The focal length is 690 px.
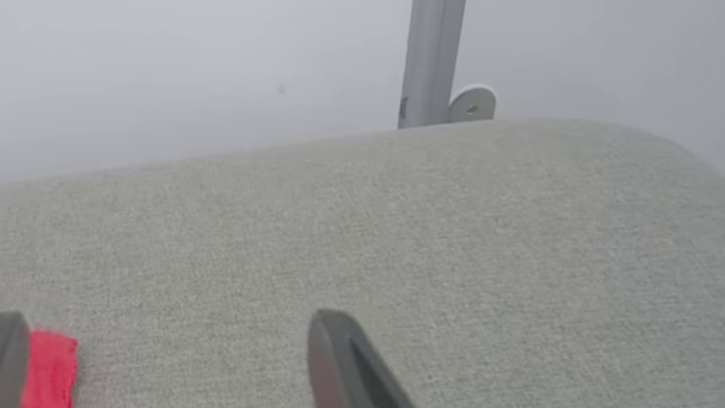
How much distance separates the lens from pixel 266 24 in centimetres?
56.0

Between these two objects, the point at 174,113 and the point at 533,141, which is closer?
the point at 533,141

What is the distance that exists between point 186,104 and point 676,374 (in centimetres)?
39.7

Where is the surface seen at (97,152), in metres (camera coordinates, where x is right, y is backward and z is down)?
(-0.222, -0.564, -0.045)

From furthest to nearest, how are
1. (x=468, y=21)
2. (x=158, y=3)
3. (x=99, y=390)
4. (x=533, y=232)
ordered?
(x=468, y=21) → (x=158, y=3) → (x=533, y=232) → (x=99, y=390)

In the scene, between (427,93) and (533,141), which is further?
(427,93)

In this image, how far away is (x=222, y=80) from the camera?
1.877 feet

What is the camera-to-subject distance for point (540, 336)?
0.321 meters

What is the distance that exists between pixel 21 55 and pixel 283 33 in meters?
0.211

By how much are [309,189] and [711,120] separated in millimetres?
607

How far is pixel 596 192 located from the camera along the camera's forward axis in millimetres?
414

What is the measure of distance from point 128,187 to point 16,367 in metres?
0.312

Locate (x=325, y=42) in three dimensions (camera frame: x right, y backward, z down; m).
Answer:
(-0.030, -0.587, -0.132)

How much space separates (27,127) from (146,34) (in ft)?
0.419

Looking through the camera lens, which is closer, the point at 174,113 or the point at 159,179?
the point at 159,179

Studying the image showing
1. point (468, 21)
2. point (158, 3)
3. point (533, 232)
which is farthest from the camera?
point (468, 21)

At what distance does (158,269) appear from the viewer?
328 mm

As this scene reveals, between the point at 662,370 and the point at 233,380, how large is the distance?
169mm

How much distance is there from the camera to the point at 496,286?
34.2cm

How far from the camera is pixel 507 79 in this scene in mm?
744

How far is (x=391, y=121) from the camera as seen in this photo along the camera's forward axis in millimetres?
643

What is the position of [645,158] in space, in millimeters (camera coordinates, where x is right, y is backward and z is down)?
(153, -447, -25)

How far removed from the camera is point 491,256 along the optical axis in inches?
14.16
